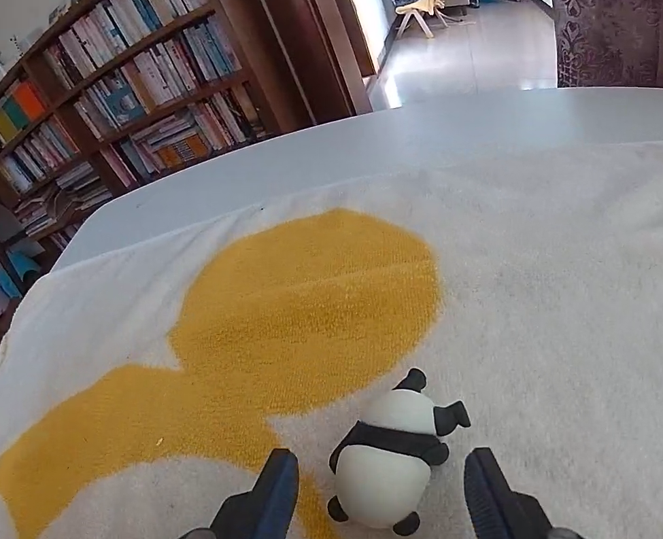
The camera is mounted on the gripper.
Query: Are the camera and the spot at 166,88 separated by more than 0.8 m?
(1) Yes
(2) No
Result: 1
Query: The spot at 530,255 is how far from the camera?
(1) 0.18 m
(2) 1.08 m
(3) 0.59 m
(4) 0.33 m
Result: 1
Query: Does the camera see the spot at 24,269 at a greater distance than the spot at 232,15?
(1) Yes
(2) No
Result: 1
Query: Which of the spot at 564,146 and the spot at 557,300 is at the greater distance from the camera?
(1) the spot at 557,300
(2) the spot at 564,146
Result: 2
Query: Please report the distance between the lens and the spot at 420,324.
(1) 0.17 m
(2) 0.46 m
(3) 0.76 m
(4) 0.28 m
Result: 1
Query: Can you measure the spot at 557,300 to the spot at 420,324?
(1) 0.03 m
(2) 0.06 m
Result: 2
